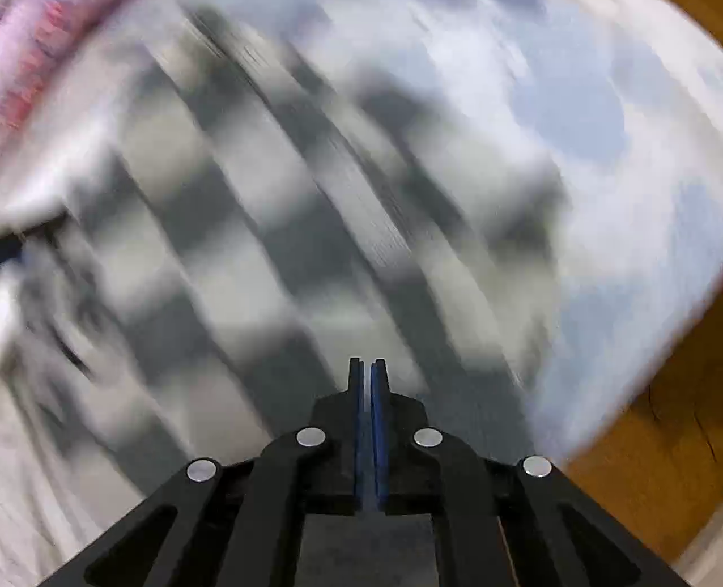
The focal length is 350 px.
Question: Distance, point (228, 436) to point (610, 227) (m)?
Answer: The distance is about 0.289 m.

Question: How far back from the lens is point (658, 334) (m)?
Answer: That's 0.200 m.

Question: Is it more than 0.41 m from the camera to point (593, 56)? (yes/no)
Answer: No

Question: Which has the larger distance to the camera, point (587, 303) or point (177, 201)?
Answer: Point (587, 303) is deeper.

